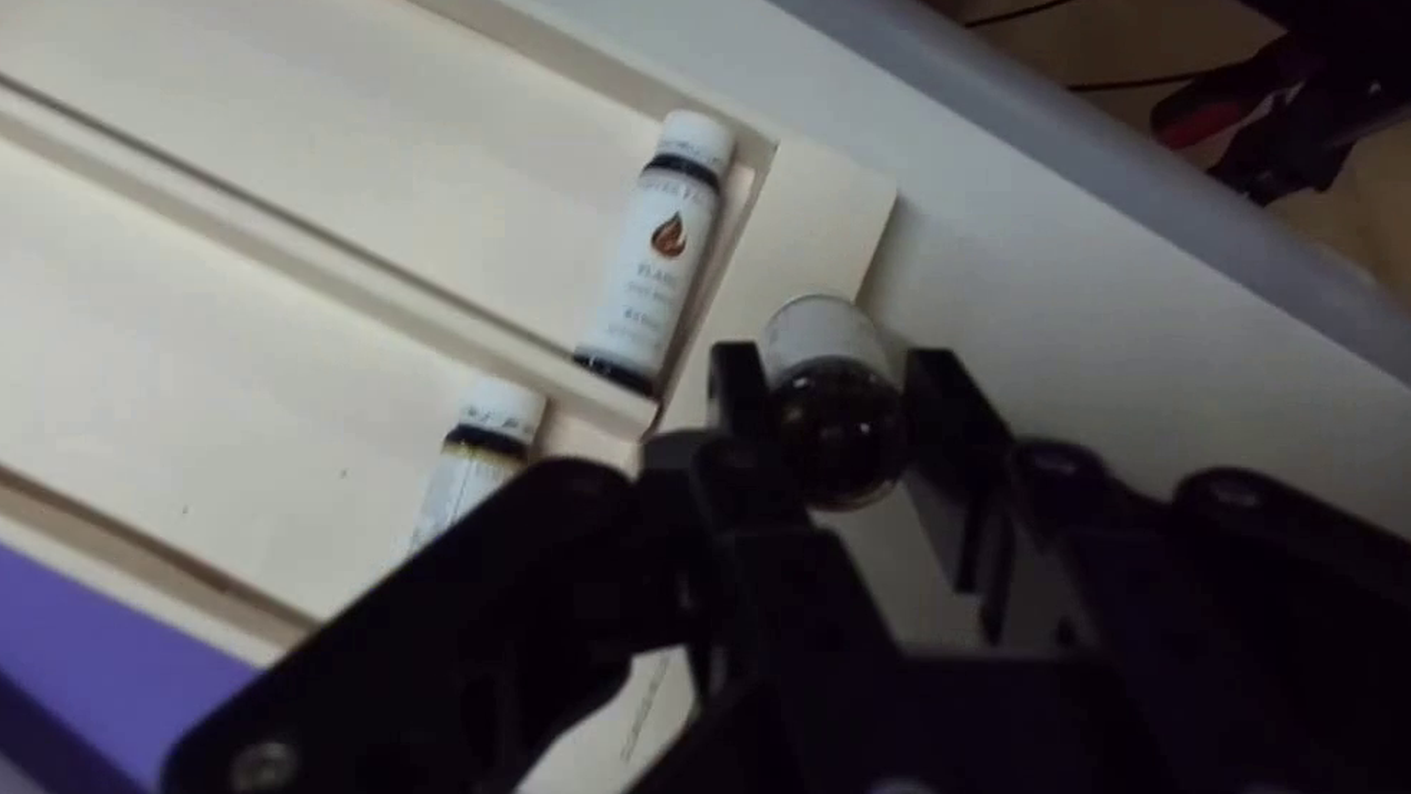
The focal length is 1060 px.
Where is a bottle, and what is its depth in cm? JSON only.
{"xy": [672, 213], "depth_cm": 29.1}
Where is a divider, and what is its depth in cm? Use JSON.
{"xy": [128, 167], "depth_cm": 27.9}
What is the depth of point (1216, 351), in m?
0.34
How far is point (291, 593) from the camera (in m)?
0.28
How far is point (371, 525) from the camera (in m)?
0.28
